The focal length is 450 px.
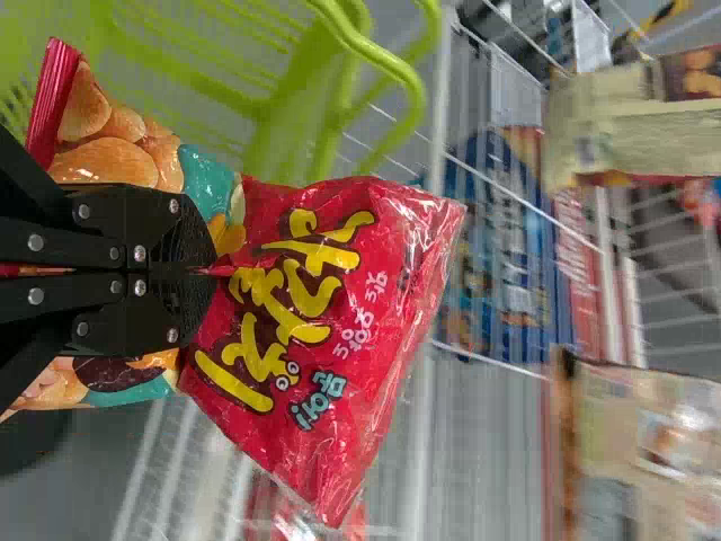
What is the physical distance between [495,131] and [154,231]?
456 millimetres

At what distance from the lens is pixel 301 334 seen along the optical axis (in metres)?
0.153

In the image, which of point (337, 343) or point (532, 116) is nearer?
point (337, 343)

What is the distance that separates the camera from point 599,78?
1.424ft

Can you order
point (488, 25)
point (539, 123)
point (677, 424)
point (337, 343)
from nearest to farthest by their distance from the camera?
1. point (337, 343)
2. point (677, 424)
3. point (539, 123)
4. point (488, 25)

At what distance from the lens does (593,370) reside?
0.351 meters

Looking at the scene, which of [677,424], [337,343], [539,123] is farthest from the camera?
[539,123]

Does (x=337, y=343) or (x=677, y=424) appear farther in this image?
(x=677, y=424)

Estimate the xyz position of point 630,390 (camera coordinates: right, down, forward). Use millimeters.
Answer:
(199, 93, 331)

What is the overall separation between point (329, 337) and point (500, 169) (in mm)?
402

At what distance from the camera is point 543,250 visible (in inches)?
18.59

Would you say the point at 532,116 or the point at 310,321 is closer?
the point at 310,321

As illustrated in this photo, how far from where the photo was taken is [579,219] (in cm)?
49.4

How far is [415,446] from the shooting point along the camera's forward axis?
27.6 centimetres

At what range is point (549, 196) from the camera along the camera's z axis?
1.585ft

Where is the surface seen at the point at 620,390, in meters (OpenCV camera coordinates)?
(0.193, 0.094, 0.335)

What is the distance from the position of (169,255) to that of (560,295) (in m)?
0.419

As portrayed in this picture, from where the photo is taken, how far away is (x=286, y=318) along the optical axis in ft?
0.504

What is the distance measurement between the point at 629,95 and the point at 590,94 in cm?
3.3

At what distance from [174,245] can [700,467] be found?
0.355 metres

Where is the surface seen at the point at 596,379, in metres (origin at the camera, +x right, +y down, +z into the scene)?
(0.182, 0.088, 0.347)

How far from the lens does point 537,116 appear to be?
1.692 ft

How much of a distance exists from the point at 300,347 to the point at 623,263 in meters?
0.434
